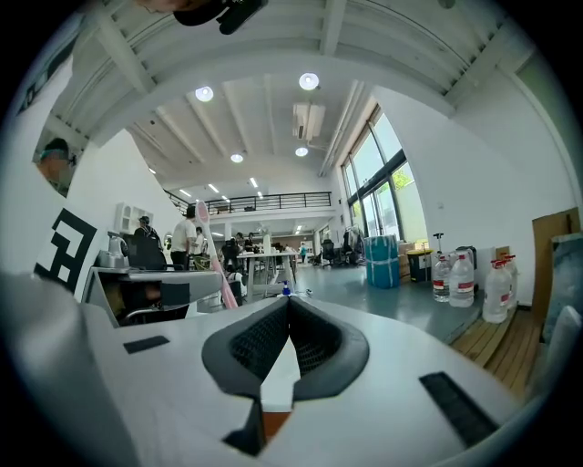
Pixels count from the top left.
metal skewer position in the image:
Not in this picture
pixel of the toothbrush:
x=225, y=287
